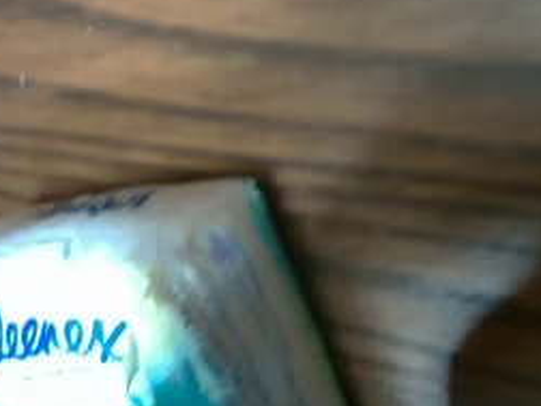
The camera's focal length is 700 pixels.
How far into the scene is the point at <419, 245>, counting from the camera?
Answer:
3.6 inches
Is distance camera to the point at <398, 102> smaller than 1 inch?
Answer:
no
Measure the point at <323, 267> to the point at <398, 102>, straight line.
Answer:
1.1 inches
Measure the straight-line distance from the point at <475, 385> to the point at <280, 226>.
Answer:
1.4 inches
